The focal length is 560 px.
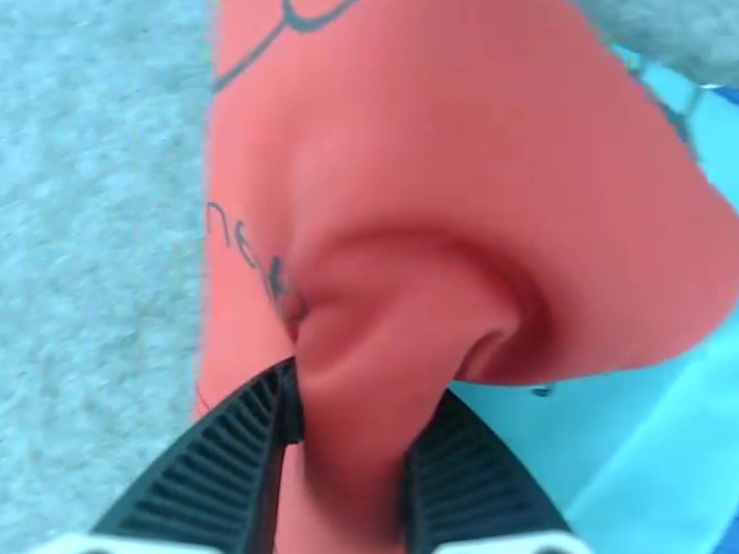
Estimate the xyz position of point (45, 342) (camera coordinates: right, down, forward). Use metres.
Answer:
(-0.144, 0.029, 0.254)

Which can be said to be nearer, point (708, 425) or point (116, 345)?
point (708, 425)

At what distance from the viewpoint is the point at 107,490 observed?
0.256 metres

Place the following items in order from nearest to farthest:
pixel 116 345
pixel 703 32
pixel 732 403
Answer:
pixel 732 403
pixel 703 32
pixel 116 345

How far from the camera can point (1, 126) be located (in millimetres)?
249

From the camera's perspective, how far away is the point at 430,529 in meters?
0.082

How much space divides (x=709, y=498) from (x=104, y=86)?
27.7 cm

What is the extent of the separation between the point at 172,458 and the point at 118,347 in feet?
0.574

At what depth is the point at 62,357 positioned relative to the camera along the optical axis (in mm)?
253

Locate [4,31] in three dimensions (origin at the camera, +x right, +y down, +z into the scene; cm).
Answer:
(-15.8, -10.6, 24.6)

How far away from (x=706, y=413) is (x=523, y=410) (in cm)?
5.8

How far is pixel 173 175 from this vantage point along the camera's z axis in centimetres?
24.2

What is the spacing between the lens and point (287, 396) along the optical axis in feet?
0.384

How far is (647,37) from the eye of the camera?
223 mm

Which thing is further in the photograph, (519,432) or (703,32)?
(703,32)

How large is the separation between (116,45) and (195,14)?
0.120 ft

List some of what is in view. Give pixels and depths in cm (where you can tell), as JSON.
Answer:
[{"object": "light blue shirt", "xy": [668, 445], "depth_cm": 17.7}, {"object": "red shirt", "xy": [470, 170]}]

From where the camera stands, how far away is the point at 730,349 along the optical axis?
177mm
